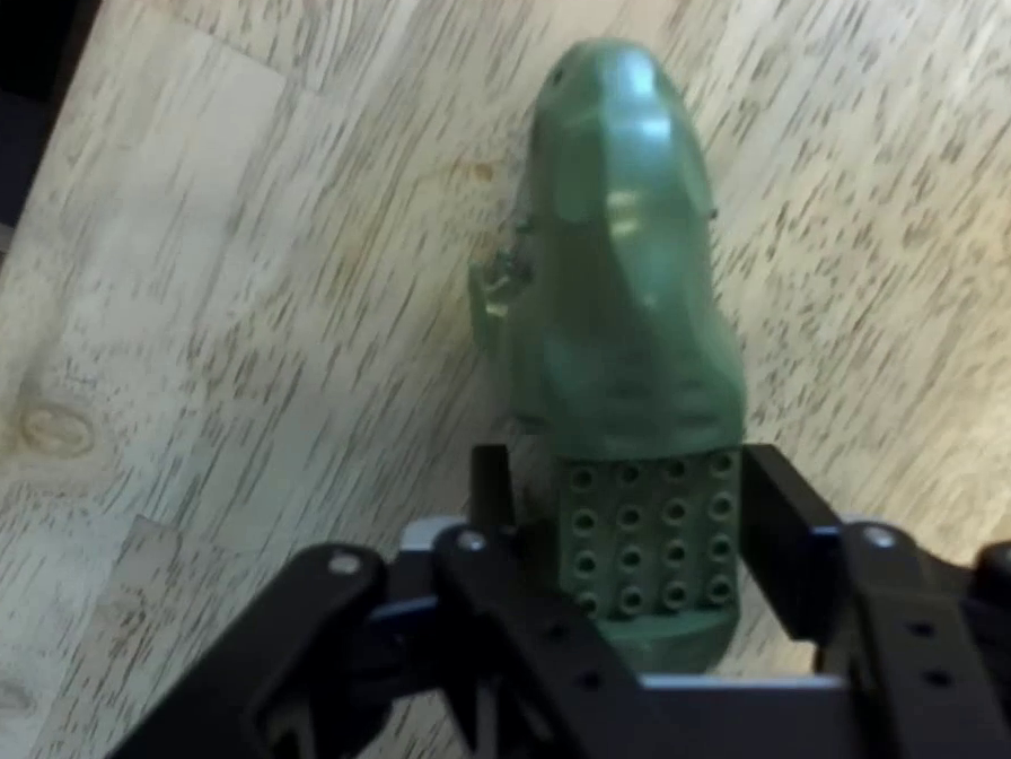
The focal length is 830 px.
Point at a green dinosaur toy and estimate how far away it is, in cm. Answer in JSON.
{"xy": [599, 325], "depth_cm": 12.9}
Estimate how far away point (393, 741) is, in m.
0.206
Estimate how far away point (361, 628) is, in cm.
11.2
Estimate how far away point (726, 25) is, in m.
0.167
